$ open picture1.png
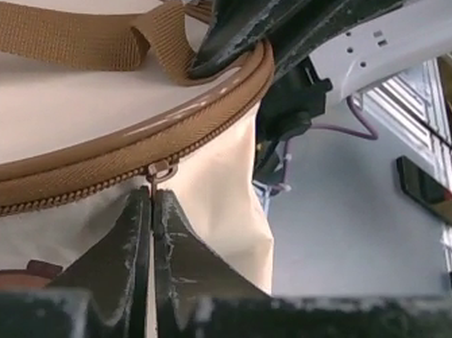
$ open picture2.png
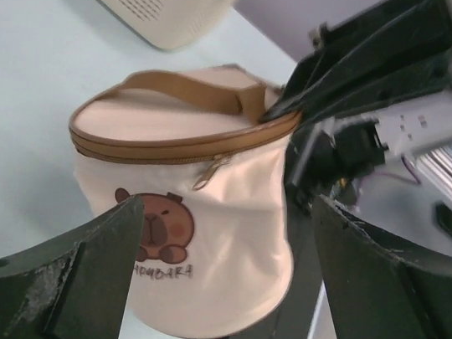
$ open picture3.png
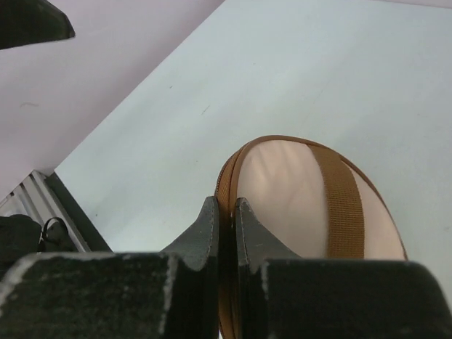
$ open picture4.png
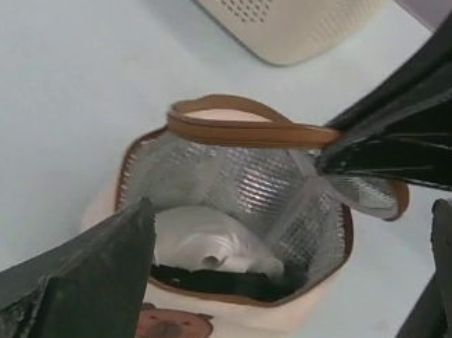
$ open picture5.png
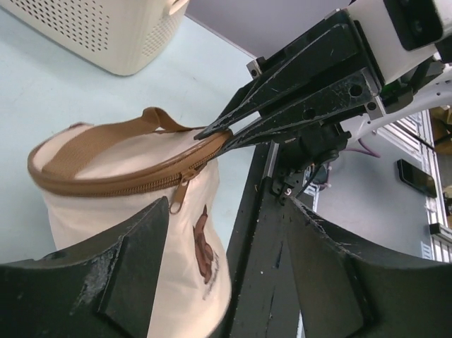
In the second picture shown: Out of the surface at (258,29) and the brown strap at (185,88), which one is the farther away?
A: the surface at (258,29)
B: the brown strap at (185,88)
A
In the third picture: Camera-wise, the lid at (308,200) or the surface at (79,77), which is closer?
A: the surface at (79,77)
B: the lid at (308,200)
B
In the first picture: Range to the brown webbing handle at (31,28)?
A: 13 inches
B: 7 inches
B
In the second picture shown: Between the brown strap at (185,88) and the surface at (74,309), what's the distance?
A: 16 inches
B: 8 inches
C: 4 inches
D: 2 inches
B
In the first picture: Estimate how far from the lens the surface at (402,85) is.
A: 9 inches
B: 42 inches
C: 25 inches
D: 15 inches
B
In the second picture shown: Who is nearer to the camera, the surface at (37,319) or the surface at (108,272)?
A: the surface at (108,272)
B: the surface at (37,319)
B
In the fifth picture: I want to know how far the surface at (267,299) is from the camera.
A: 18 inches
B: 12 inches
A
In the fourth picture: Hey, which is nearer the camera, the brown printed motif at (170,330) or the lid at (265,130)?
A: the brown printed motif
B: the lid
B
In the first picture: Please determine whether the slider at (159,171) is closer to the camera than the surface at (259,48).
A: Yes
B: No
A
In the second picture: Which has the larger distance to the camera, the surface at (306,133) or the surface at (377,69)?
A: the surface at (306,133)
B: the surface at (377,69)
A
